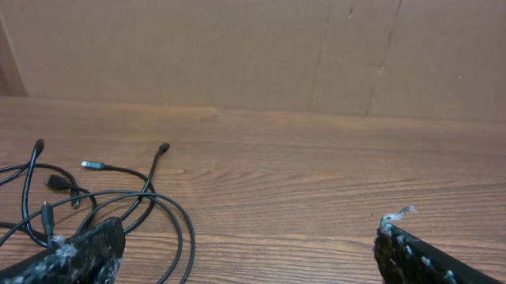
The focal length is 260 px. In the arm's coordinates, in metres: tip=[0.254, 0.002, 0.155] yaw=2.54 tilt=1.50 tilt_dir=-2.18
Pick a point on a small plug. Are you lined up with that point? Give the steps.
Small plug: pixel (96, 166)
Spot straight below the gripper: below the picture
Gap right in the picture ~ -0.224 m
Gap up in the picture ~ 0.244 m
Picture right, in the arm's axes = (cos(yaw), sin(yaw)) = (cos(2.54), sin(2.54)) = (-0.824, 0.566)
Picture up, in the arm's axes = (-sin(yaw), cos(yaw)) = (-0.566, -0.824)
Move = gap right * picture right + gap up * picture up = -0.224 * (-0.824, 0.566) + 0.244 * (-0.566, -0.824) = (0.046, -0.328) m
Target = tip + move = (0.254, 0.002) + (0.046, -0.328) = (0.300, -0.326) m
Length of the move = sqrt(0.046**2 + (-0.328)**2) = 0.331 m
Lined up (within 0.02 m)? 0.331 >= 0.02, so no
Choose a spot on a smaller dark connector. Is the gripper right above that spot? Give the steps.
Smaller dark connector: pixel (46, 209)
Spot straight below the gripper: below the picture
Gap right in the picture ~ -0.199 m
Gap up in the picture ~ 0.120 m
Picture right, in the arm's axes = (cos(yaw), sin(yaw)) = (cos(2.54), sin(2.54)) = (-0.824, 0.566)
Picture up, in the arm's axes = (-sin(yaw), cos(yaw)) = (-0.566, -0.824)
Move = gap right * picture right + gap up * picture up = -0.199 * (-0.824, 0.566) + 0.120 * (-0.566, -0.824) = (0.096, -0.212) m
Target = tip + move = (0.254, 0.002) + (0.096, -0.212) = (0.350, -0.210) m
Length of the move = sqrt(0.096**2 + (-0.212)**2) = 0.233 m
Lined up (within 0.02 m)? 0.233 >= 0.02, so no
